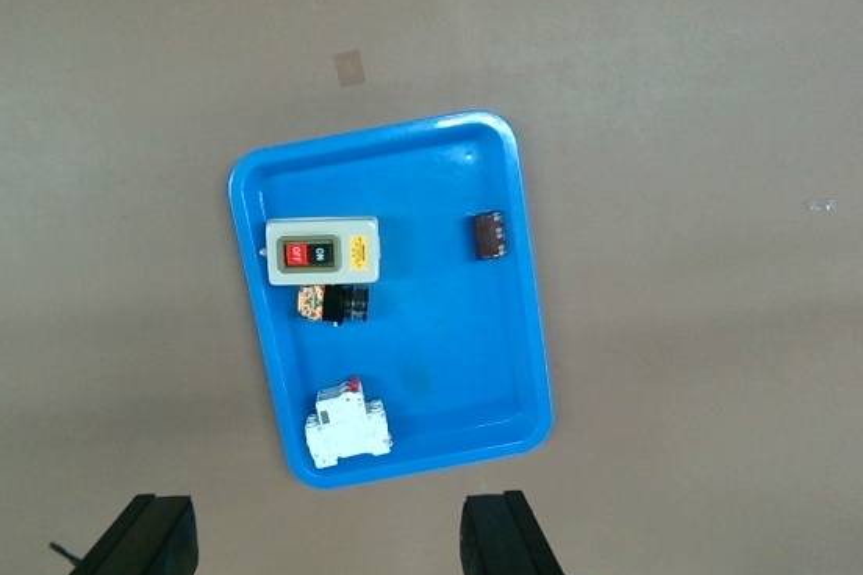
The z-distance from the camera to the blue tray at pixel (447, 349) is 60.4 cm.
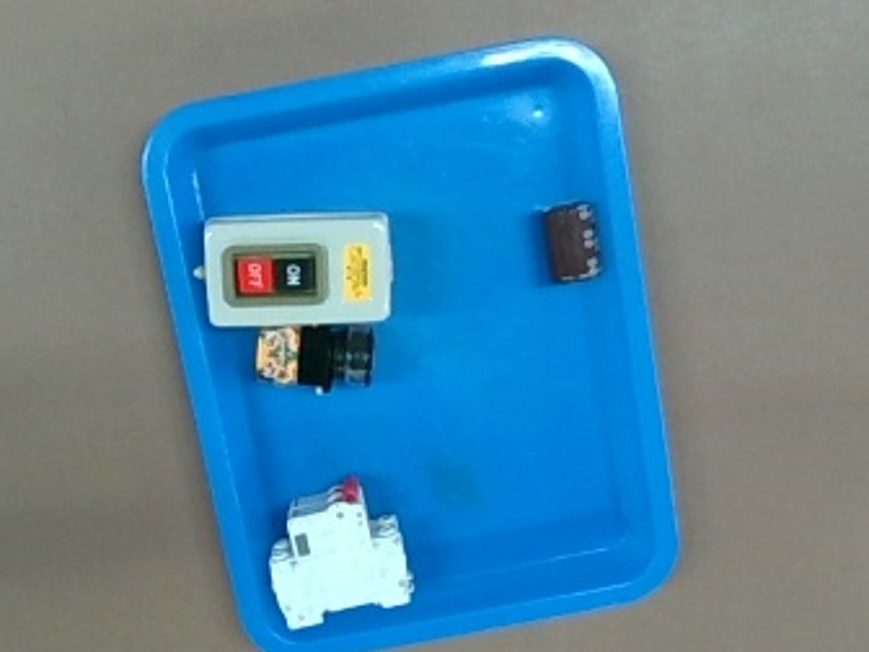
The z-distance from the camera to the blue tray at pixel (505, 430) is 60.5 cm.
